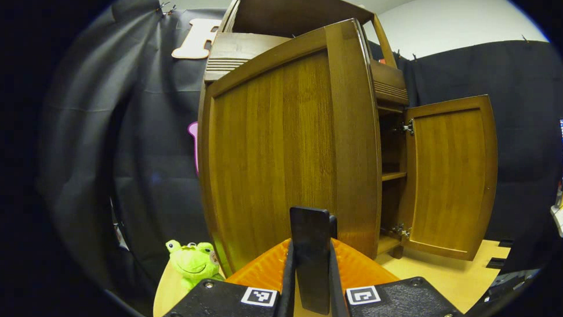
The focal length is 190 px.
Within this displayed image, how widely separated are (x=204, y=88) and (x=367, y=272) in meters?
0.305

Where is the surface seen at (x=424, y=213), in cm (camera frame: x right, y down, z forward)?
(34.9, 16.1, 34.1)

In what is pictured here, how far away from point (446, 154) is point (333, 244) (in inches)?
15.07

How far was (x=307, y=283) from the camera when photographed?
10.5 centimetres

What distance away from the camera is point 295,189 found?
0.157 metres

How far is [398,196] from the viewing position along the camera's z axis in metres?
0.433

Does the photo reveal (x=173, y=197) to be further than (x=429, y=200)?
Yes

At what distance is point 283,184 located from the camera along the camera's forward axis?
16.6 cm

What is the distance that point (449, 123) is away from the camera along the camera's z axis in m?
0.276

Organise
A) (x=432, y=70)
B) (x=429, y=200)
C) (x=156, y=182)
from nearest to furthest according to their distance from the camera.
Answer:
(x=429, y=200)
(x=156, y=182)
(x=432, y=70)

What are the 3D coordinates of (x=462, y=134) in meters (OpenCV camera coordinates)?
(0.371, -0.055, 0.242)

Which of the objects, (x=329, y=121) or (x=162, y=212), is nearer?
(x=329, y=121)

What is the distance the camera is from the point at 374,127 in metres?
0.107

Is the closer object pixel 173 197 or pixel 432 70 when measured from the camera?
pixel 173 197

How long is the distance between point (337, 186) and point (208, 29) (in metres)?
0.825

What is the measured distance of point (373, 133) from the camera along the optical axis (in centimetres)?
10.8

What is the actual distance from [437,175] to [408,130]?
0.504 ft

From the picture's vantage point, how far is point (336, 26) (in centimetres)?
11.8

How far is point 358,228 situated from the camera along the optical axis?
11.8cm

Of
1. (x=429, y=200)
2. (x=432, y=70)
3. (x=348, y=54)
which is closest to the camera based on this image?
(x=348, y=54)

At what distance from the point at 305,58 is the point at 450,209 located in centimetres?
44.5

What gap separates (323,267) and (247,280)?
0.051 m

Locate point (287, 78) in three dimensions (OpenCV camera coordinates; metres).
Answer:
(0.003, -0.085, 0.158)
